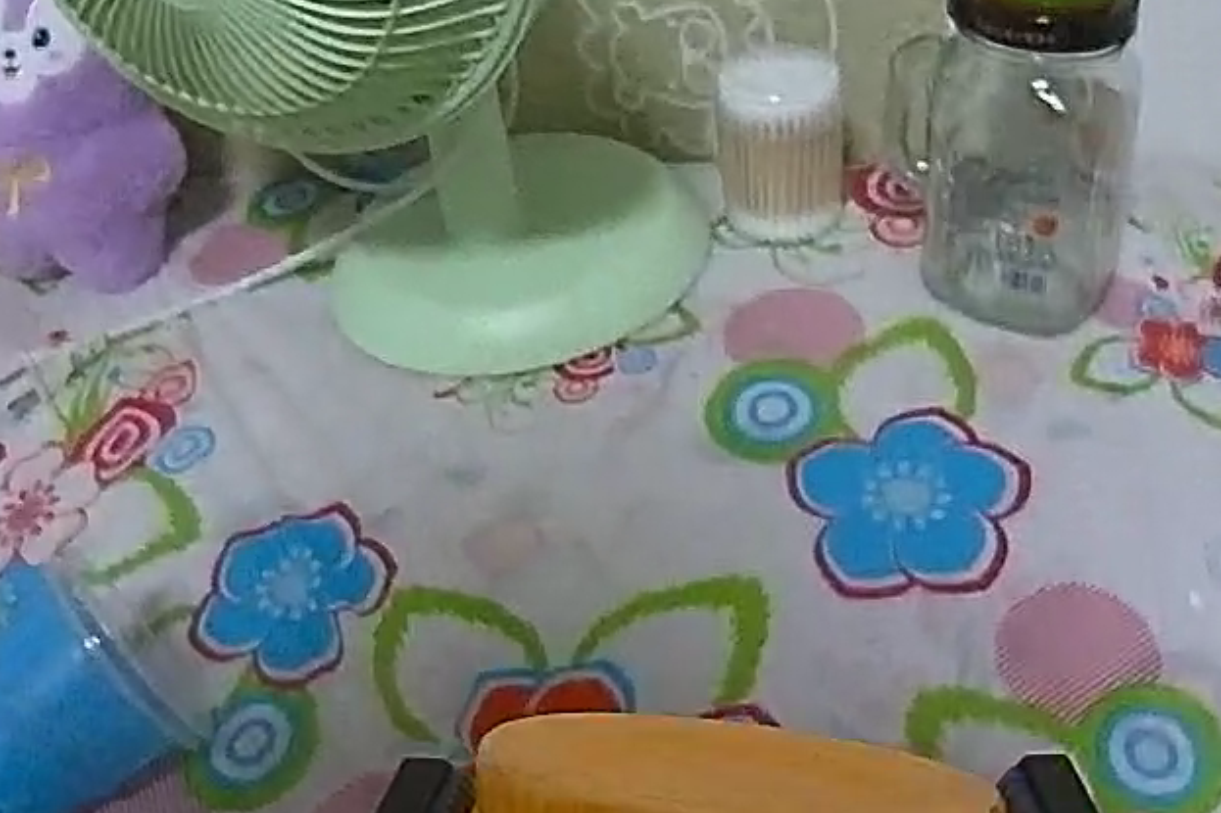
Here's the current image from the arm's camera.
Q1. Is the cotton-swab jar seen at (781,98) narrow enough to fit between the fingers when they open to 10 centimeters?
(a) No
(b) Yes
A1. b

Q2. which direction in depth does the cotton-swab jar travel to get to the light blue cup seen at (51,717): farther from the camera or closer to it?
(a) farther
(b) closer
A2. b

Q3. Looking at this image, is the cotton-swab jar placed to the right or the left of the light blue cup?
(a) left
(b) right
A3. b

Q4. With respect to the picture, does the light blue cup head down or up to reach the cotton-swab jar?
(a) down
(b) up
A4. b

